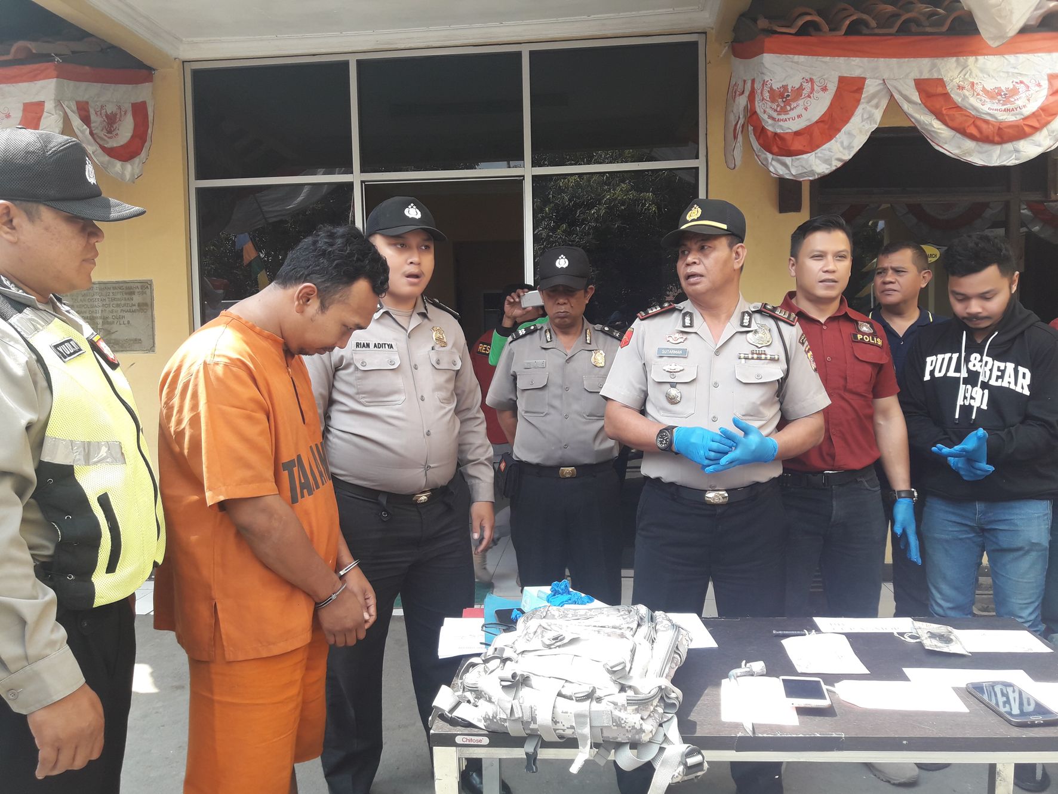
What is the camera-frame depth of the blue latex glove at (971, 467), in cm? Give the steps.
Edge pixels: (947, 460), (994, 470)
True size across the line of sight ≈ 14.0 cm
Apparent size = √((994 − 947)² + (470 − 460)²) = 48 px
Focal length ≈ 860 px
Distance = focal length × true size / apparent size = 860 × 14.0 / 48 = 250.8 cm
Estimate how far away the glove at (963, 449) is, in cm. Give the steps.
Edge pixels: (931, 448), (986, 450)
True size across the line of sight ≈ 16.0 cm
Apparent size = √((986 − 931)² + (450 − 448)²) = 55 px
Distance = focal length × true size / apparent size = 860 × 16.0 / 55 = 250.2 cm
